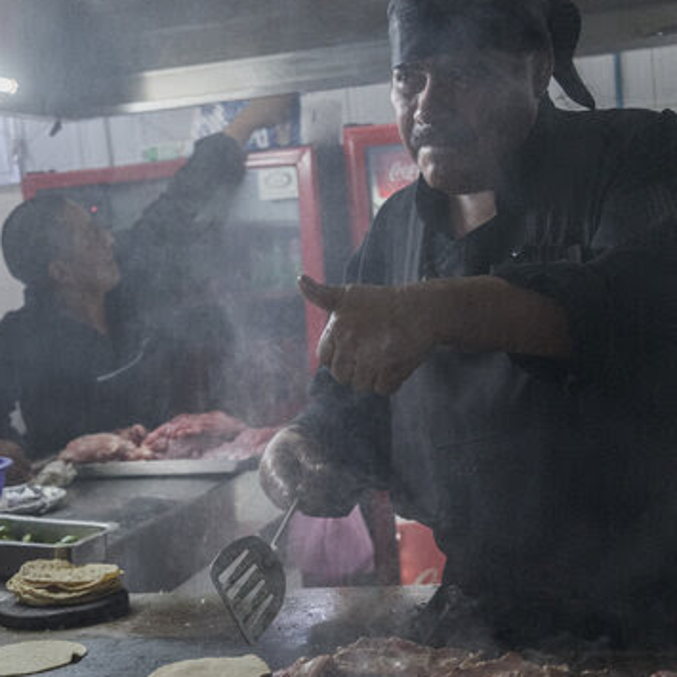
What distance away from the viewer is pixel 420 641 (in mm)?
2343

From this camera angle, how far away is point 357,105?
621 centimetres

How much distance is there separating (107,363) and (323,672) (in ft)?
12.2

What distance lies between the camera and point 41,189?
620cm

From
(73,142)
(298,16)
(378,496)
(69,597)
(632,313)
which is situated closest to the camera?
(632,313)

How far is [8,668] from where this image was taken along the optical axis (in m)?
2.24

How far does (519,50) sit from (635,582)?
1.16 m

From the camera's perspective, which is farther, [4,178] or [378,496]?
[4,178]

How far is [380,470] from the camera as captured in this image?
2.69 meters

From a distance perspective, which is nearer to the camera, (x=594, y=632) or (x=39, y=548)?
(x=594, y=632)

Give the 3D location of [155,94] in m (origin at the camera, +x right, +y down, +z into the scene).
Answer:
(-0.77, -1.02, 4.71)

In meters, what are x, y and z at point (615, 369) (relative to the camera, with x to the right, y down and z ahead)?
(0.54, 0.06, 2.22)

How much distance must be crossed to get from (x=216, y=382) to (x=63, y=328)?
0.92 meters

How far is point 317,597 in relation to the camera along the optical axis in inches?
104

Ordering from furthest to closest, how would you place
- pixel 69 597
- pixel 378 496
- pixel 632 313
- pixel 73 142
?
pixel 73 142, pixel 378 496, pixel 69 597, pixel 632 313

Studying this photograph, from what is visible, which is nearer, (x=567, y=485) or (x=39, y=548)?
(x=567, y=485)

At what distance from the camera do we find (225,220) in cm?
583

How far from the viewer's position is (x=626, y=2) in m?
4.11

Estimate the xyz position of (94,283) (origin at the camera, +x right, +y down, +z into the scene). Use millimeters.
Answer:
(-1207, -273, 5479)

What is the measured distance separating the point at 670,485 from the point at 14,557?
1.64 m

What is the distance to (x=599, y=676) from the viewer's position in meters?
1.95

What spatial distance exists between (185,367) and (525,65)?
3.65 meters

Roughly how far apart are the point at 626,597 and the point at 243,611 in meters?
0.84
